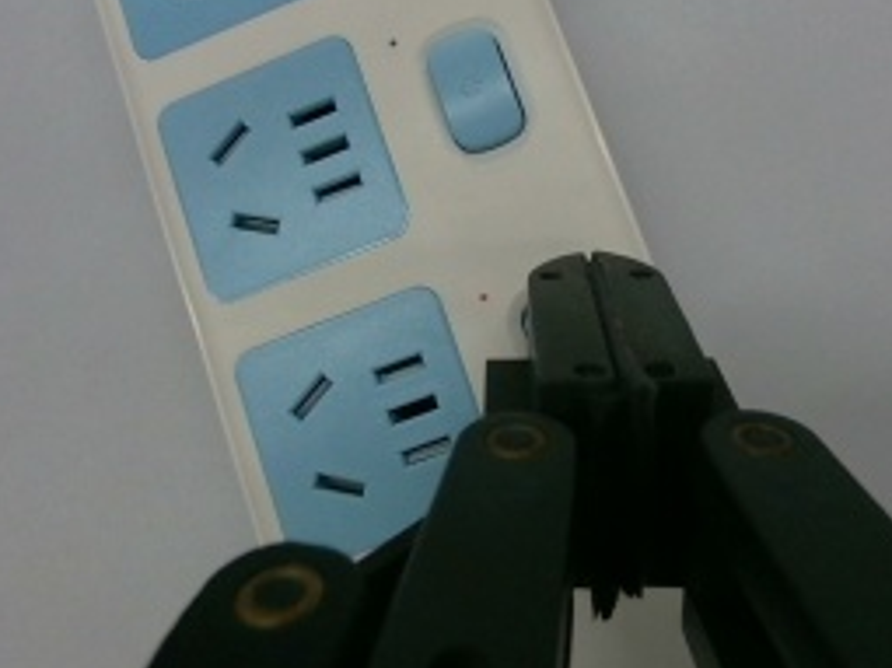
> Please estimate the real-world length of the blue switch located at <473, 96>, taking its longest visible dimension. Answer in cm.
1.9 centimetres
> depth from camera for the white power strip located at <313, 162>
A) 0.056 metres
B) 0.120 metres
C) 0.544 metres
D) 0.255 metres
B
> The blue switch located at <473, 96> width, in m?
0.012 metres
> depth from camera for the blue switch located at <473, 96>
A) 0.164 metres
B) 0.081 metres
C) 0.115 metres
C
